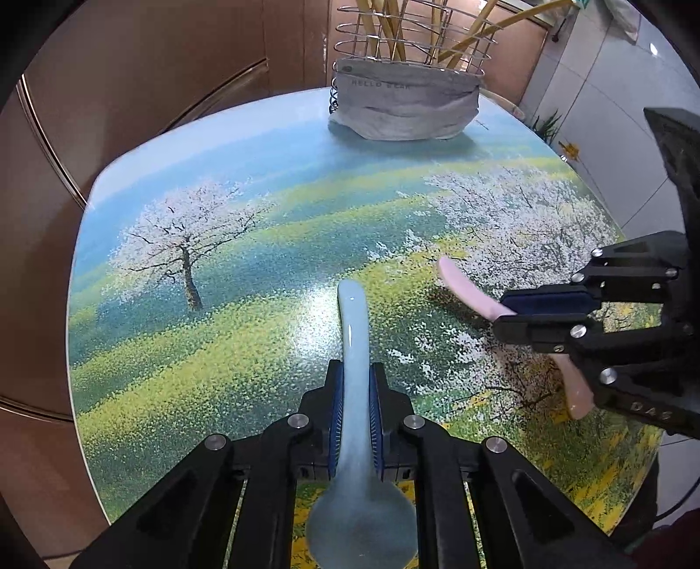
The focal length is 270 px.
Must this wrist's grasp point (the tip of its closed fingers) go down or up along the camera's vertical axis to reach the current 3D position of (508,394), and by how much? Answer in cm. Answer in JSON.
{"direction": "down", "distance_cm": 2.0}

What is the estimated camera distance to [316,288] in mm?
148

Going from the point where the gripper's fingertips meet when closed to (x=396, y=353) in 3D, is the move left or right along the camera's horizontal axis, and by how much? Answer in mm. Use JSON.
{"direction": "right", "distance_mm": 21}

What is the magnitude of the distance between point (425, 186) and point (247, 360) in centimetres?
17.6

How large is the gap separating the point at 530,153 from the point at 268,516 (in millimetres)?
398

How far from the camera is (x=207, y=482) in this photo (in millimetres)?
49

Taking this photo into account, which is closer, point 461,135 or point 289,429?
point 289,429

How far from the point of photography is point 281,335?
5.31 inches

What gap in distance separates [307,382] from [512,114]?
1.22 meters

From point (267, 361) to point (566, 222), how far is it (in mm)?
289

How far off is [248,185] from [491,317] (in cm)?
18.7

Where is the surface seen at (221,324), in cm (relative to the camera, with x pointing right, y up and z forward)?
(-7.3, -1.4, 13.4)

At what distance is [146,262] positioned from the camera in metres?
0.14

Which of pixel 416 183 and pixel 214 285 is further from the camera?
pixel 416 183

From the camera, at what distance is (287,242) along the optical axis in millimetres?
160

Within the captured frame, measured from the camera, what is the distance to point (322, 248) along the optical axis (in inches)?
6.29

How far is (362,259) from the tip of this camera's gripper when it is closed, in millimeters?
64

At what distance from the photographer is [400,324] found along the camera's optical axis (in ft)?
0.47

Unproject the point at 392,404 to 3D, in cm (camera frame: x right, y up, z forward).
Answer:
(1.3, -3.8, 9.1)

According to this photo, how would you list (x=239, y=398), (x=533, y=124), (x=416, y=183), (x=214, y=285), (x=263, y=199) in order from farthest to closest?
(x=533, y=124)
(x=416, y=183)
(x=263, y=199)
(x=214, y=285)
(x=239, y=398)

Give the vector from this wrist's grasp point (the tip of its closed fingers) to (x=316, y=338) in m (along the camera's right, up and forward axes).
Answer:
(-0.020, 0.014, 0.006)

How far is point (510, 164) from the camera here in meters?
0.23

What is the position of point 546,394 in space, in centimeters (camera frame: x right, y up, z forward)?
(12.0, -6.0, 13.1)

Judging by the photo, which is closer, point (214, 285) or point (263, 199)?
point (214, 285)

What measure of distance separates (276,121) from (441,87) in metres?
0.16

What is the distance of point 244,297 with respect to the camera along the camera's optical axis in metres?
0.14

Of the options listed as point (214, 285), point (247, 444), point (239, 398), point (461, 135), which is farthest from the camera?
point (461, 135)
